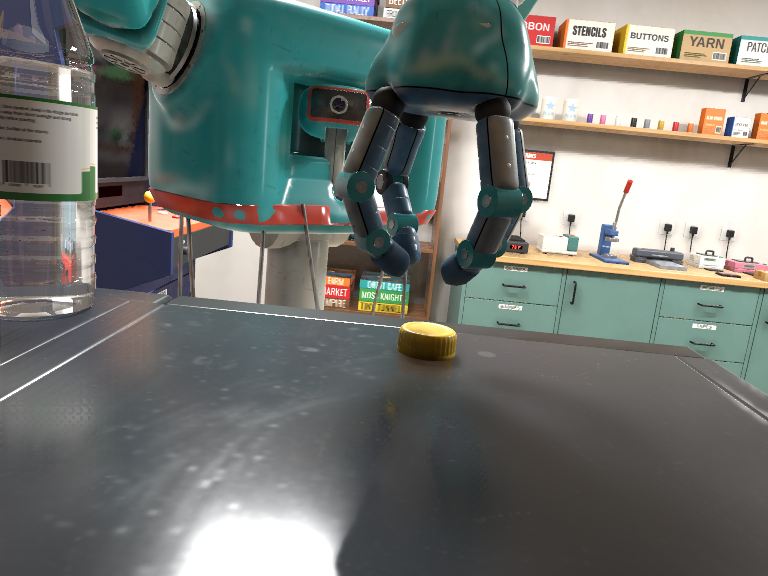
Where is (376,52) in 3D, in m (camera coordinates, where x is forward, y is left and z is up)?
(0.841, 0.010, 0.329)

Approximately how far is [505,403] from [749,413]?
11.9 cm

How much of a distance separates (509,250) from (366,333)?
2608 millimetres

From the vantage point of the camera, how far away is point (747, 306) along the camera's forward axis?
2808mm

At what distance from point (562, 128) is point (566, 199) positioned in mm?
380

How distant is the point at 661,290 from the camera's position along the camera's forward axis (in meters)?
2.806

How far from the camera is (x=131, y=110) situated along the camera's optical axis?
2.038 m

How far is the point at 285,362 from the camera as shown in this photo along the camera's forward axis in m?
0.288

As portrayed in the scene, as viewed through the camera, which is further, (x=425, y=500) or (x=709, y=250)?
(x=709, y=250)

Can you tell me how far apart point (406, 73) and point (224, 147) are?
51.5 cm

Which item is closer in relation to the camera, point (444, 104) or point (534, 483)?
point (534, 483)

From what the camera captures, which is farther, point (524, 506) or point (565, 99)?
point (565, 99)

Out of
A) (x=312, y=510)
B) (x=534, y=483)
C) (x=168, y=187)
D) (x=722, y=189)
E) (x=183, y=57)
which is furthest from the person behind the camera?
(x=722, y=189)

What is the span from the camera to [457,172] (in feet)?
10.803

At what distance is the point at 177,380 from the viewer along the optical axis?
0.831ft

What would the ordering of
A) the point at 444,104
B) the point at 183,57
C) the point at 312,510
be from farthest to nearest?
the point at 183,57 > the point at 444,104 > the point at 312,510

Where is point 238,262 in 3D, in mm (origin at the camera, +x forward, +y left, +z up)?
(3432, 830, 146)

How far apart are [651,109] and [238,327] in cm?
337.1

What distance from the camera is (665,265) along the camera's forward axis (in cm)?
285.8

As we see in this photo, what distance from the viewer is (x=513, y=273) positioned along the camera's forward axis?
9.229 feet

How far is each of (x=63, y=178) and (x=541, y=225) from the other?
10.552 ft

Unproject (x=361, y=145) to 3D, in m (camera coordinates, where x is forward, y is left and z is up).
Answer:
(0.280, 0.010, 0.066)

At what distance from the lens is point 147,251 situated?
5.477ft
